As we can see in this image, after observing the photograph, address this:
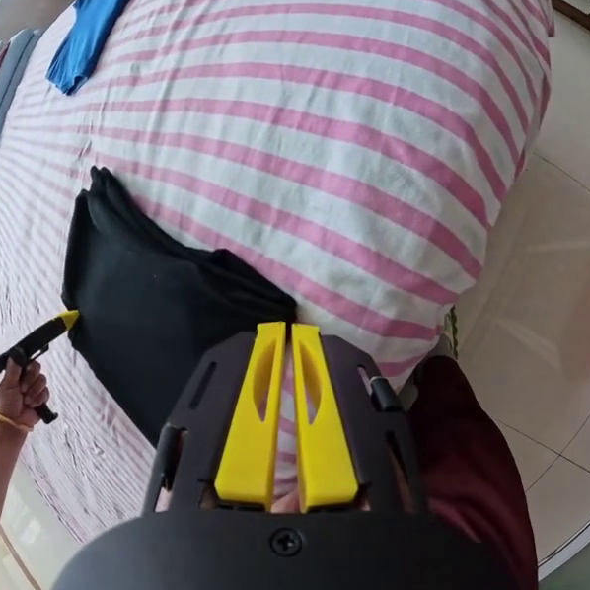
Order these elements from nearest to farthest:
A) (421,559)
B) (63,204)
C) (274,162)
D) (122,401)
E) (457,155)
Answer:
1. (421,559)
2. (457,155)
3. (274,162)
4. (122,401)
5. (63,204)

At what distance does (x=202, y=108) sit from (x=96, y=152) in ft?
0.712

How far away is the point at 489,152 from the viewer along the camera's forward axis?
159 mm

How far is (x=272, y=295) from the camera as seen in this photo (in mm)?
195

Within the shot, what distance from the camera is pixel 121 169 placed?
27.8 centimetres

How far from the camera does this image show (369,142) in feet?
0.528

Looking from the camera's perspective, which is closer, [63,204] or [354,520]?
[354,520]

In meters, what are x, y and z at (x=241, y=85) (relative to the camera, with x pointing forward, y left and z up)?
(0.194, 0.043, 0.176)

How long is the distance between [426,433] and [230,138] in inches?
16.43

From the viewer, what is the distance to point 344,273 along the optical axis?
0.589 ft

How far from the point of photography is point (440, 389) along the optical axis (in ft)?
1.335

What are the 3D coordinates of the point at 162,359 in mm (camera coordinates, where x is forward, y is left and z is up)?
(240, 127, -59)

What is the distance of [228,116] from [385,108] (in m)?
0.125

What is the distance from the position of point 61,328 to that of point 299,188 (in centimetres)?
37.8

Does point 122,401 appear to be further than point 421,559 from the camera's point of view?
Yes

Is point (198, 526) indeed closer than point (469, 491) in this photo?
Yes

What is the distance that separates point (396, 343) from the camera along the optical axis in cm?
19.3

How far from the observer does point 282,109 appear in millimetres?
182

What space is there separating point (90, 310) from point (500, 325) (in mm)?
898

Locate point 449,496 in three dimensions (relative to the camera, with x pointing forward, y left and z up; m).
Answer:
(0.228, -0.177, -0.219)

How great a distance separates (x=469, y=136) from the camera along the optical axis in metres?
0.148

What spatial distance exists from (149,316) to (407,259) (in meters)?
0.226

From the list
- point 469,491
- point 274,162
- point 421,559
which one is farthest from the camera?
point 469,491
